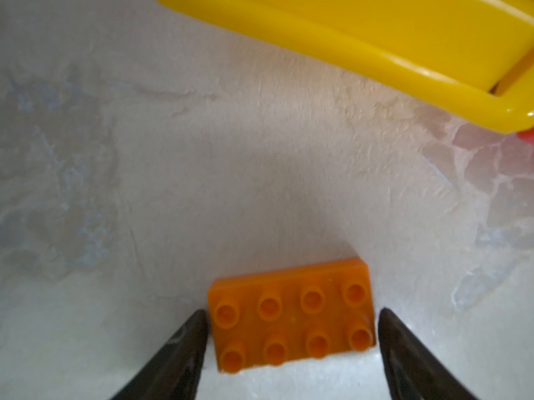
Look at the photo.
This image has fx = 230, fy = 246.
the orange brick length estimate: 6.3 cm
